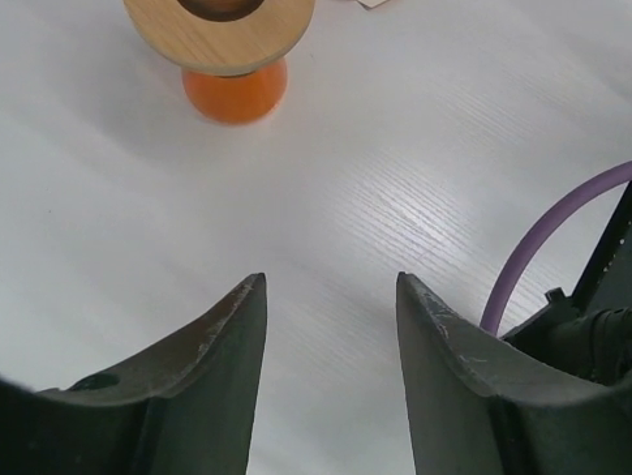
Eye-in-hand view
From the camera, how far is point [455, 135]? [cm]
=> Its depth is about 45.8 cm.
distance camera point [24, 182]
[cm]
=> It's about 41.8 cm away.
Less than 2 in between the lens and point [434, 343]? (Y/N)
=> N
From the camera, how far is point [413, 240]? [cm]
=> Its depth is about 44.0 cm.
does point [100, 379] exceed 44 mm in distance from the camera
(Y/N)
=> Y
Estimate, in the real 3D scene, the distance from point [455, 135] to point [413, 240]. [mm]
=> The distance is about 107 mm.
